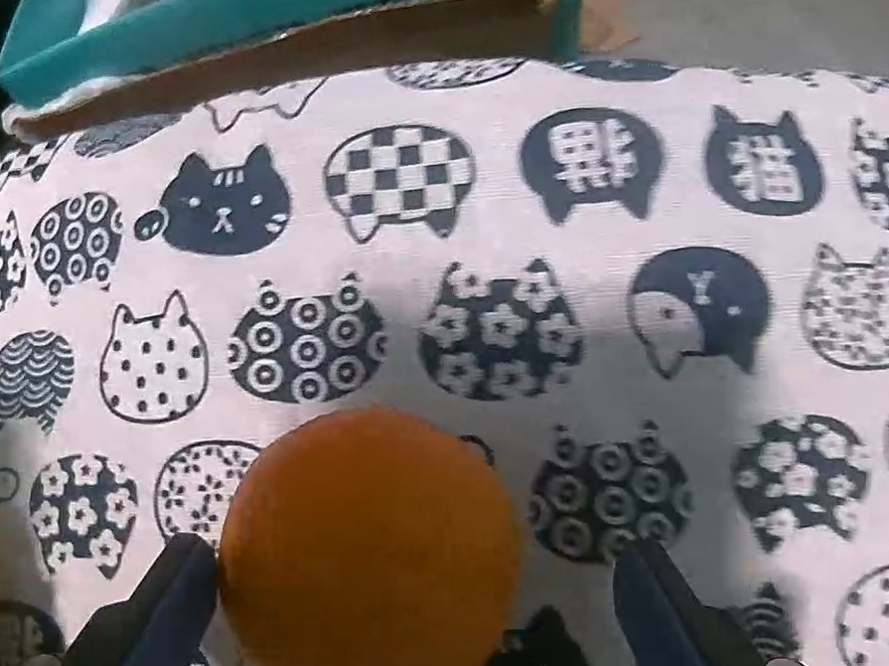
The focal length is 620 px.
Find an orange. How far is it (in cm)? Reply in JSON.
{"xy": [367, 568], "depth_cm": 11.1}
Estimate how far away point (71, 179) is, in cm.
17.6
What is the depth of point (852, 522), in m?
0.129
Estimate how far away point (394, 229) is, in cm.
16.3
